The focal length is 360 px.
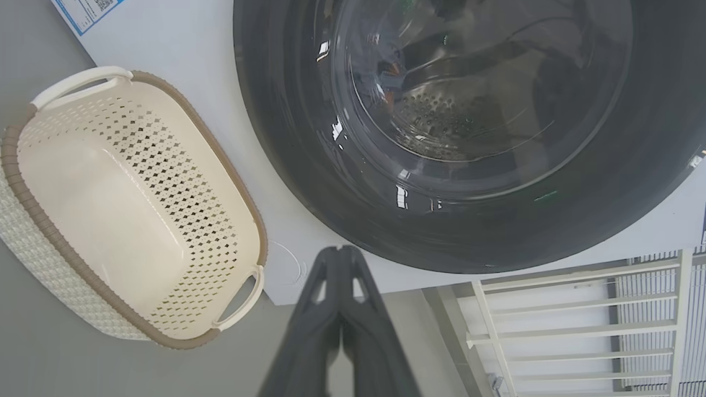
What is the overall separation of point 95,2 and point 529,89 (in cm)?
50.2

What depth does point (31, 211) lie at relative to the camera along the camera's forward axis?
0.848 ft

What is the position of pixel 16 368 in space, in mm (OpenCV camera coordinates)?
(-320, 162, 318)

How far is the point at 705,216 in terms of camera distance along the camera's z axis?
0.380 m

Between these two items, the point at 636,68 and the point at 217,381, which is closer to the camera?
the point at 636,68

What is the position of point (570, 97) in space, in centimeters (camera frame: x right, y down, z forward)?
(21.8, -10.1, 35.1)

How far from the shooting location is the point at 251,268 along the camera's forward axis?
46.8 cm

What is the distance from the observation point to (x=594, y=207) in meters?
0.367

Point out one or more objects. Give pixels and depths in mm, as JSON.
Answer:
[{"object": "drum", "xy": [443, 120], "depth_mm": 409}]

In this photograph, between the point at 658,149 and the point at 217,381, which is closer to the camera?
the point at 658,149

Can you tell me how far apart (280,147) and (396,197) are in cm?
15.0

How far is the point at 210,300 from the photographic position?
0.433 m

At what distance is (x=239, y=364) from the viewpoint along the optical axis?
22.12 inches

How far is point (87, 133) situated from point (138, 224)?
0.132 meters

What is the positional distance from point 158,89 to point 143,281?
0.819 feet

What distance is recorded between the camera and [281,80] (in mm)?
369

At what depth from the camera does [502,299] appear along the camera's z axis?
144.0cm
